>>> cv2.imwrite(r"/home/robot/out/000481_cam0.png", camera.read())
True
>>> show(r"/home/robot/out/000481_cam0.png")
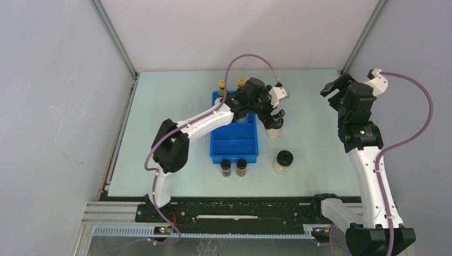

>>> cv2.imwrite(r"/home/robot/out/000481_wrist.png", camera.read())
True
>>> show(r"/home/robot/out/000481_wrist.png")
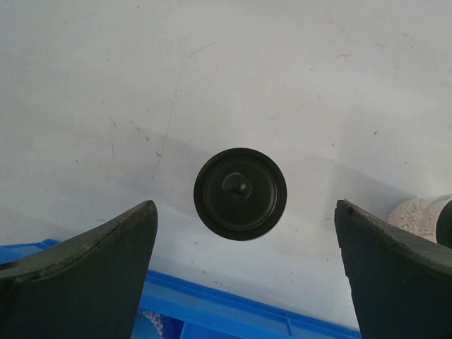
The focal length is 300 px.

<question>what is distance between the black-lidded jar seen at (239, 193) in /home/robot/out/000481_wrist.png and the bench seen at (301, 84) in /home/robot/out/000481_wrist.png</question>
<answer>0.200 m</answer>
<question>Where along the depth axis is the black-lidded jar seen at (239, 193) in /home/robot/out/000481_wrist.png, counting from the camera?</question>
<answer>0.166 m</answer>
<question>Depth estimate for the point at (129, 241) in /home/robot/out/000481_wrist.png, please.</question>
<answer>0.116 m</answer>
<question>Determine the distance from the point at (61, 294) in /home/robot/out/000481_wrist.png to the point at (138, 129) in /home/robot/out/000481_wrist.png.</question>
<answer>0.269 m</answer>
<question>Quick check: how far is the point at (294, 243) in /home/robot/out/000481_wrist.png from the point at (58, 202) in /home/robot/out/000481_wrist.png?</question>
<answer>0.244 m</answer>
